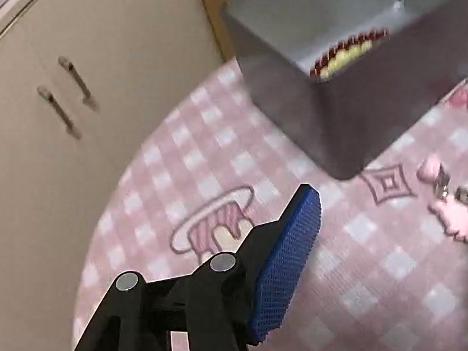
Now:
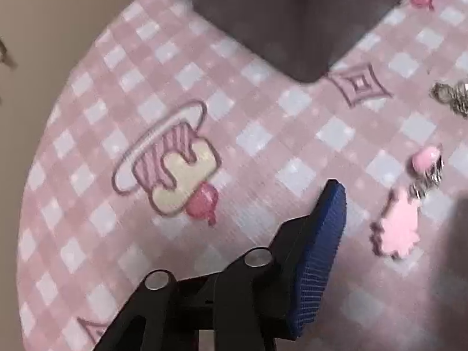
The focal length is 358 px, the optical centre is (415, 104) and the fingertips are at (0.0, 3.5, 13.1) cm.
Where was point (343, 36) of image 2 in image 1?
[378, 138]
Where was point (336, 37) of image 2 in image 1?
[368, 142]
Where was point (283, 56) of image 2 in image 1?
[321, 155]
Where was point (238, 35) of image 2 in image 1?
[287, 130]
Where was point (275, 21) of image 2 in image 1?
[311, 127]
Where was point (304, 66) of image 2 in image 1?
[339, 167]
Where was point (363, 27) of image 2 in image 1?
[401, 128]
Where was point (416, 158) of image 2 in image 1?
[428, 255]
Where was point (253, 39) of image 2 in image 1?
[300, 135]
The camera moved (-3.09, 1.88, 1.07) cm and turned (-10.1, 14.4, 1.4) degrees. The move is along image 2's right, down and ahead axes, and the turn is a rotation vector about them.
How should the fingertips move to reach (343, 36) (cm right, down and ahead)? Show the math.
Match in image 1: (378, 138)
Lens distortion: small
With the camera's turn undone = (378, 138) rotated by (10.1, -14.4, -1.4) degrees = (283, 77)
Parallax in x = 283 - 343 = -60 px
Pixels from centre = 283 - 415 = -132 px
Depth = (focal length · move right - pixels from centre · move ahead) / parallax = (358 · (-3.09) - (-132) · 1.07) / (-60) = (-1106.22 - (-141.24)) / (-60) = -964.98 / (-60) = 16.1 cm
Right of the camera = (x - centre x) · depth / focal length = (343 - 415) · 16.1 / 358 = -3.2 cm
Down from the camera = (y - centre y) · depth / focal length = (36 - 104) · 16.1 / 358 = -3.1 cm
From the fingertips = (right, down, depth) - fingertips = (-3.2, -3.1, 16.1) - (0.0, 3.5, 13.1) = (-3.2, -6.6, 3.0) cm
Between the fingers? no
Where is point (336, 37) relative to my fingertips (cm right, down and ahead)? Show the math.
Match in image 1: (368, 142)
Lens distortion: small
With the camera's turn undone = (368, 142) rotated by (10.1, -14.4, -1.4) degrees = (272, 81)
Parallax in x = 272 - 336 = -64 px
Pixels from centre = 272 - 415 = -143 px
Depth = (focal length · move right - pixels from centre · move ahead) / parallax = (358 · (-3.09) - (-143) · 1.07) / (-64) = (-1106.22 - (-153.01)) / (-64) = -953.21 / (-64) = 14.9 cm
Right of the camera = (x - centre x) · depth / focal length = (336 - 415) · 14.9 / 358 = -3.3 cm
Down from the camera = (y - centre y) · depth / focal length = (37 - 104) · 14.9 / 358 = -2.8 cm
From the fingertips = (right, down, depth) - fingertips = (-3.3, -2.8, 14.9) - (0.0, 3.5, 13.1) = (-3.3, -6.3, 1.8) cm
Between the fingers? no
